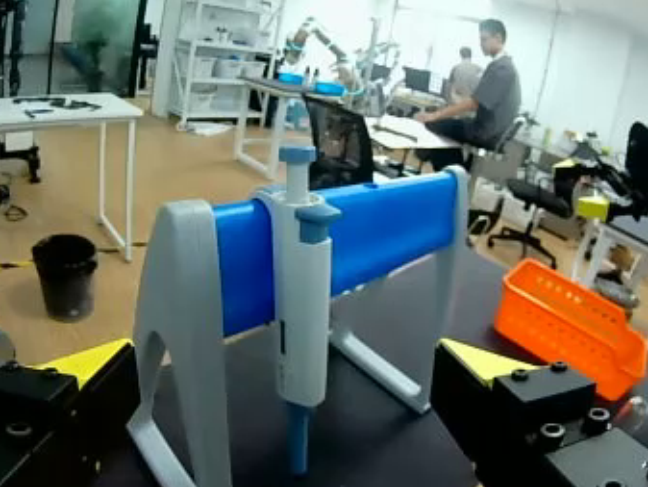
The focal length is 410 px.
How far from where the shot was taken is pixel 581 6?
350.7 cm

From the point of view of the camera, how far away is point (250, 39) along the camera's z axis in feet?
14.449

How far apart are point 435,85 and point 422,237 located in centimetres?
548.9

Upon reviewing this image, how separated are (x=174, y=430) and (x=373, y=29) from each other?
318.7cm

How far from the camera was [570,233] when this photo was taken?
352.5 cm

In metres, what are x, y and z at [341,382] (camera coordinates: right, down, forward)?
(0.023, 0.167, 0.473)

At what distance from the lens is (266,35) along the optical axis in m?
4.497

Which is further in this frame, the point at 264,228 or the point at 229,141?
the point at 229,141

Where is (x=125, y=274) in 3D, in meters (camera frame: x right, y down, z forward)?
(-0.922, 0.163, 1.760)

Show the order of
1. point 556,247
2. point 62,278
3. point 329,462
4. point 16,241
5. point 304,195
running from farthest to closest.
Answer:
point 556,247 → point 16,241 → point 62,278 → point 329,462 → point 304,195

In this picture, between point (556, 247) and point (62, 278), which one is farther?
point (556, 247)

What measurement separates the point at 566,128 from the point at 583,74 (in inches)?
28.03

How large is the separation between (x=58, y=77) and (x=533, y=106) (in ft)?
20.166

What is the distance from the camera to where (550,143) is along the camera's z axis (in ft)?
12.511

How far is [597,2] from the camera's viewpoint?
10.401ft

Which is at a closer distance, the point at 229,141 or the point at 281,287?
the point at 281,287

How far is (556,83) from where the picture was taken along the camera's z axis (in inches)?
163.31

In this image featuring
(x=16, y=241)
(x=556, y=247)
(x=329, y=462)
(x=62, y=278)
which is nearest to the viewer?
(x=329, y=462)

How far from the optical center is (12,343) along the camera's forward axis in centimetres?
115.6

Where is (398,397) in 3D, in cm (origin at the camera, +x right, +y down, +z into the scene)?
(9.3, 18.7, 46.6)

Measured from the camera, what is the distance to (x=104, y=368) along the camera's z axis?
84 mm

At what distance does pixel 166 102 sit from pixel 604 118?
17.309ft

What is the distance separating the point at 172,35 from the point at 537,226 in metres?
4.493
